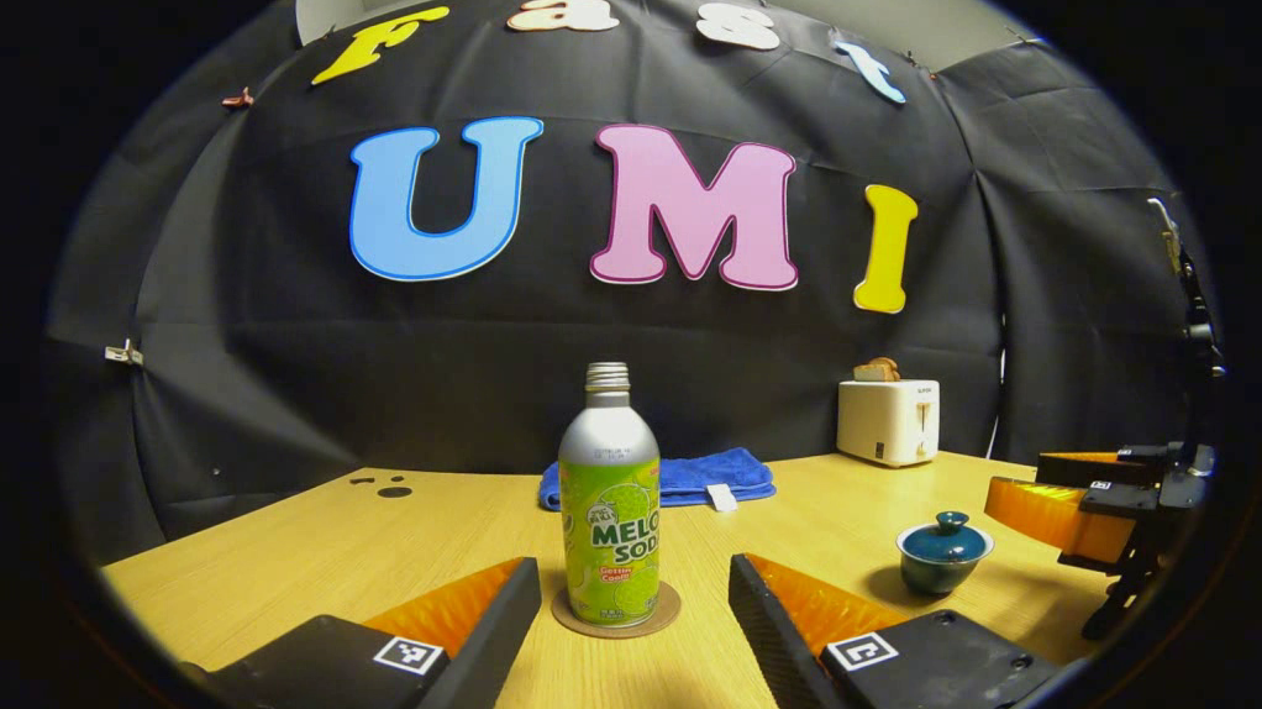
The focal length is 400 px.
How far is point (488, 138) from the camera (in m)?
0.438
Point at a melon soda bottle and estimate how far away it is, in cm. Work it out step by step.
Location: (608, 457)
Edges: (561, 494), (658, 494)
Span in pixels = 658 − 561 = 97 px
True span ≈ 5.0 cm
Depth = focal length × true span / span in pixels = 400 × 5.0 / 97 = 20.6 cm
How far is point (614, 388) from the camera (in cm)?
20.5
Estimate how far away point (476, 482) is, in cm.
50.9
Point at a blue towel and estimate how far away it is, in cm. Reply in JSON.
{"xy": [734, 469], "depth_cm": 51.5}
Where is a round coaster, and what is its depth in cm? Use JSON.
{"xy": [667, 609], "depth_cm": 21.5}
